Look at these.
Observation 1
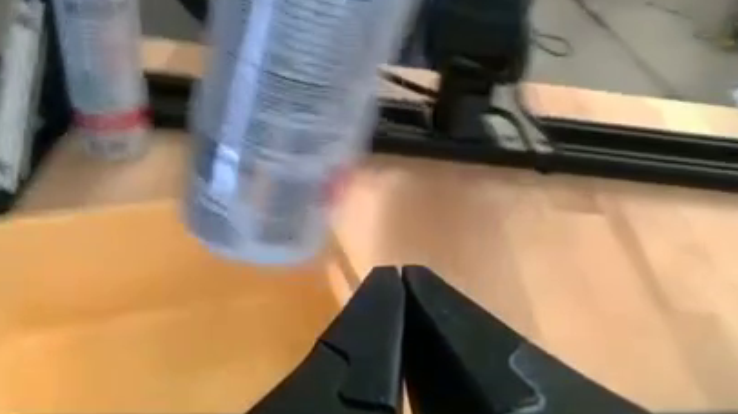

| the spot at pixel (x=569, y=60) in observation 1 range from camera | 312 cm |
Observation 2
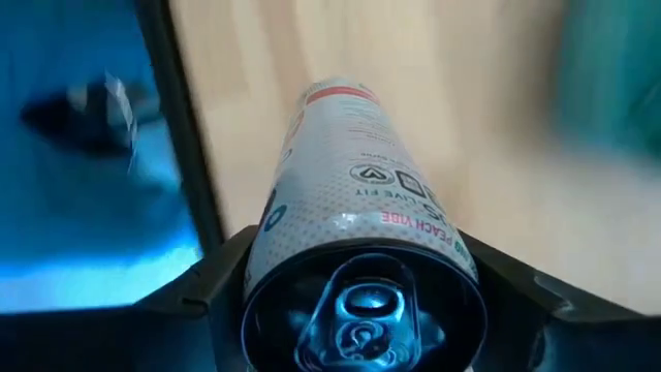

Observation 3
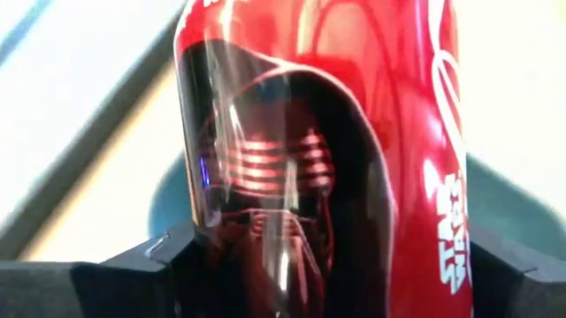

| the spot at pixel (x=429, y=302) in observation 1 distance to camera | 9 cm |
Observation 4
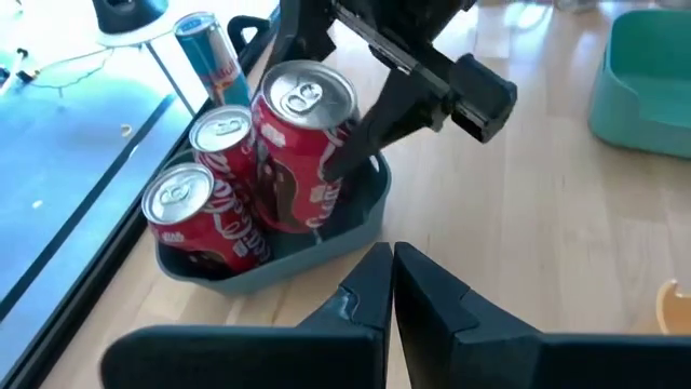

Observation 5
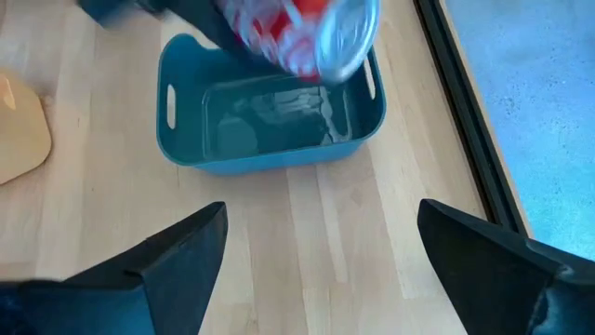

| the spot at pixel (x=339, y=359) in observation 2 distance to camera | 7 cm |
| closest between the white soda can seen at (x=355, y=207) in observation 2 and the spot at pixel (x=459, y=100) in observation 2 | the white soda can seen at (x=355, y=207) in observation 2 |
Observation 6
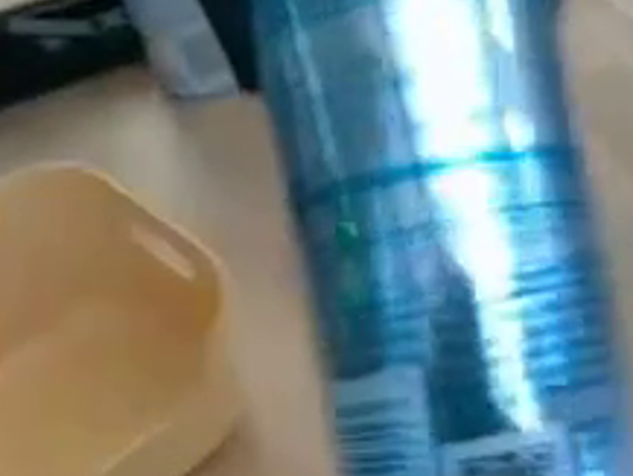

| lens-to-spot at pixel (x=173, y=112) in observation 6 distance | 61 cm |
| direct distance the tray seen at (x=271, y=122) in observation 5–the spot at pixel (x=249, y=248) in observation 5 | 14 cm |
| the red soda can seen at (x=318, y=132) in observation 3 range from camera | 6 cm |
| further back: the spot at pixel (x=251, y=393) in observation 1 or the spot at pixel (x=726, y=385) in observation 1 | the spot at pixel (x=726, y=385) in observation 1 |
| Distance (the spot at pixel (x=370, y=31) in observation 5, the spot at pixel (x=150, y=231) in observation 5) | 30 cm |
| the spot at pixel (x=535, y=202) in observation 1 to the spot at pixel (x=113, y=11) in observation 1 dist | 37 cm |
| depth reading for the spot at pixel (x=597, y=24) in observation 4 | 50 cm |
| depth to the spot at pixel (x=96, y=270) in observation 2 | 31 cm |
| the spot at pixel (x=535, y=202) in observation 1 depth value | 53 cm |
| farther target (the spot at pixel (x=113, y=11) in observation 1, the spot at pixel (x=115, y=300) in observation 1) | the spot at pixel (x=113, y=11) in observation 1 |
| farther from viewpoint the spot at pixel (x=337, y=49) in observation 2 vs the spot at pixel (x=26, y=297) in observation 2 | the spot at pixel (x=26, y=297) in observation 2 |
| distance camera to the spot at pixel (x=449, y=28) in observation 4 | 54 cm |
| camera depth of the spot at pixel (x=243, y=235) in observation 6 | 52 cm |
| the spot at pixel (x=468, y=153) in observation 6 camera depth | 15 cm |
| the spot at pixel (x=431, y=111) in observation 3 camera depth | 6 cm |
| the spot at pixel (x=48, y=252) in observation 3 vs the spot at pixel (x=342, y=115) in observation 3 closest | the spot at pixel (x=342, y=115) in observation 3 |
